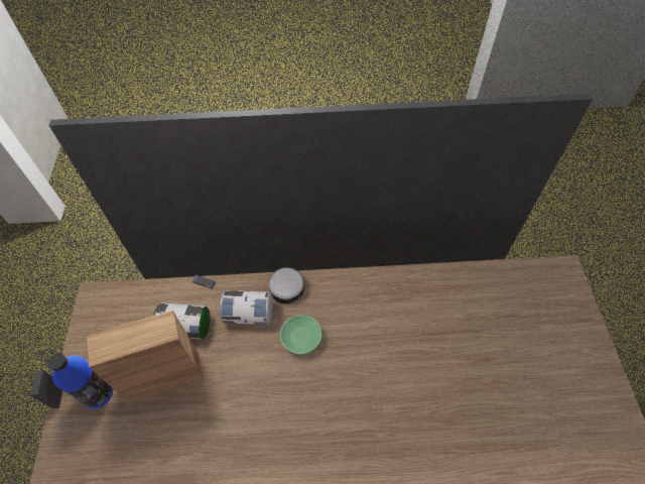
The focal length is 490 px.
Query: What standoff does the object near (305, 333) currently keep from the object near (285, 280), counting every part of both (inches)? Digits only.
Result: 1.8
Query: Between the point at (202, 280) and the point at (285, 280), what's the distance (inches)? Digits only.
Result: 8.3
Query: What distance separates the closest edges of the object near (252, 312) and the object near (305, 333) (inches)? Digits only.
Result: 1.2
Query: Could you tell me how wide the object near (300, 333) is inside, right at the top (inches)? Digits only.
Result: 3.5
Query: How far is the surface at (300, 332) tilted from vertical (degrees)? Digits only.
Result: 88
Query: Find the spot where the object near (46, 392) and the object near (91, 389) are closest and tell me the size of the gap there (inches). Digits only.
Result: 1.7
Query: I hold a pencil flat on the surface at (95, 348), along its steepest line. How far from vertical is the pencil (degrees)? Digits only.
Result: 90
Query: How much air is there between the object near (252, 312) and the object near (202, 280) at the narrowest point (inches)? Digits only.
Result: 2.2
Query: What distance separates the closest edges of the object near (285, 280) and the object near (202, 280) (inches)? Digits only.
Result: 5.3
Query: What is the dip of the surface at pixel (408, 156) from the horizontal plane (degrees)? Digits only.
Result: 90
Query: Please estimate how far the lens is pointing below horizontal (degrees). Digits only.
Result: 56
